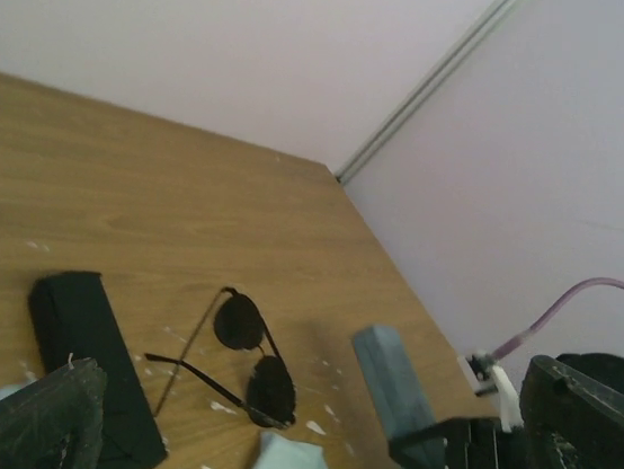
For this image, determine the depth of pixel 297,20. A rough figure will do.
0.65m
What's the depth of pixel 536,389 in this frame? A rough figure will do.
0.09m
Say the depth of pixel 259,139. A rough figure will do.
0.81m
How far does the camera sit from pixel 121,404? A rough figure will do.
0.31m
